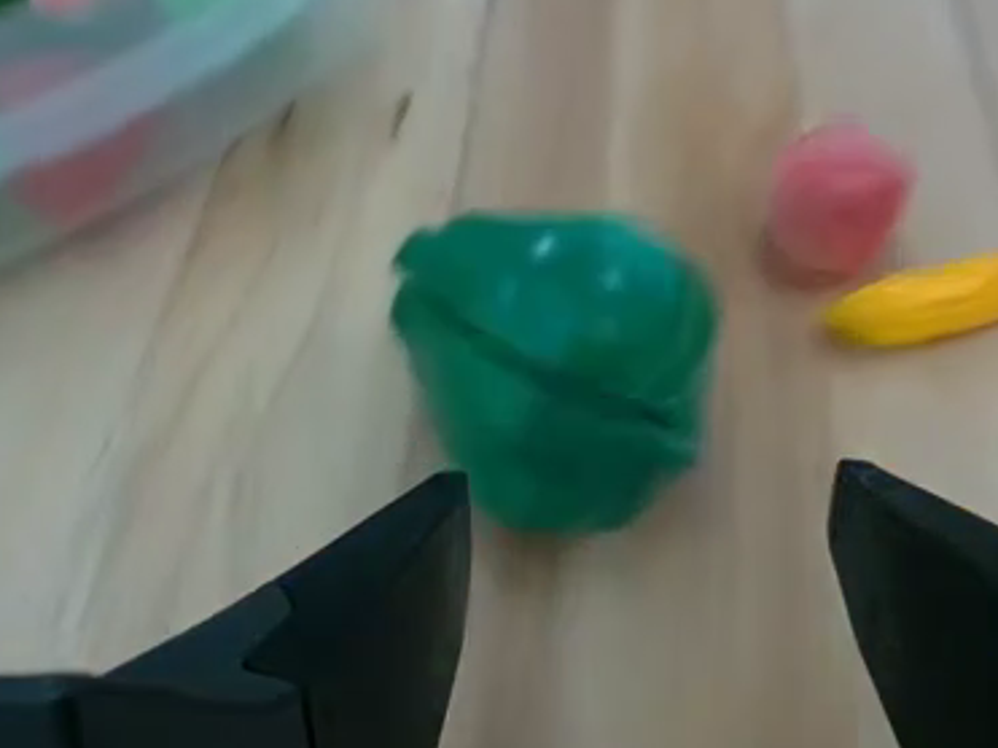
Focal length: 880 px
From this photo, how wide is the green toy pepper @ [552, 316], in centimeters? About 4.5 cm.
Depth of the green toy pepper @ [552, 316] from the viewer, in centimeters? 12.1 cm, roughly.
